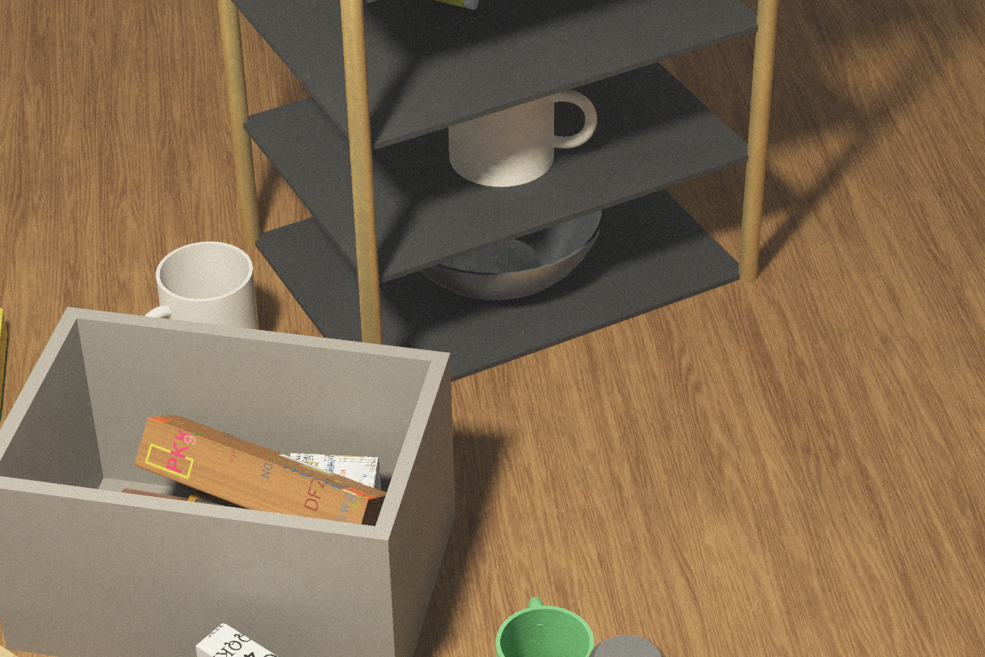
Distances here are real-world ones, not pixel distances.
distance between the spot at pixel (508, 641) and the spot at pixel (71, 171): 0.8 m
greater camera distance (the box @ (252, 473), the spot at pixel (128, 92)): The spot at pixel (128, 92)
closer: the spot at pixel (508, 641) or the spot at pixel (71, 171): The spot at pixel (508, 641)
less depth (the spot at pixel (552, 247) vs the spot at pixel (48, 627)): The spot at pixel (48, 627)
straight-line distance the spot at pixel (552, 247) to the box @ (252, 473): 0.5 m
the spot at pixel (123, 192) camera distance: 2.1 m
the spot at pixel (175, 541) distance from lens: 1.6 m
